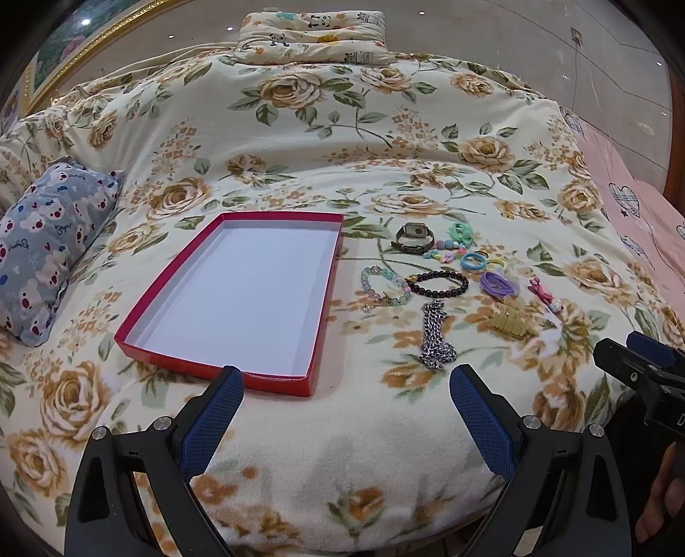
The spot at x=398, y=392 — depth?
Roughly 183 mm
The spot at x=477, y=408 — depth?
Roughly 84 mm
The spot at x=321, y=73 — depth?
Roughly 520 mm
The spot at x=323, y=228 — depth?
Roughly 407 mm
